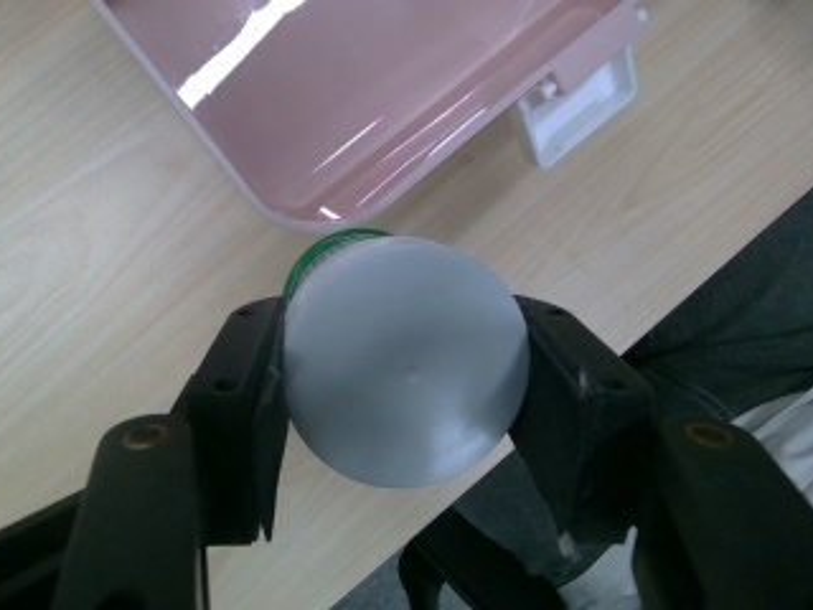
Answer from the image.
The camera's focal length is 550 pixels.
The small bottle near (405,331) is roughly 4.0 cm across.
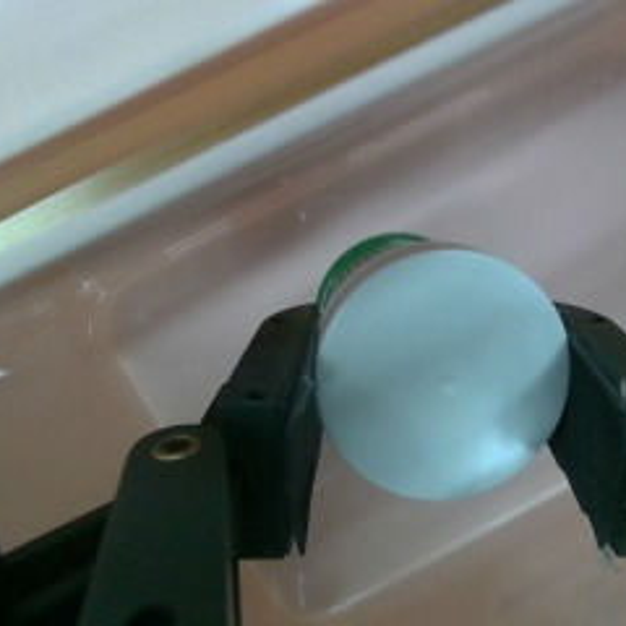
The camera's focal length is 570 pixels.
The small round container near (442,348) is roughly 3.9 cm across.
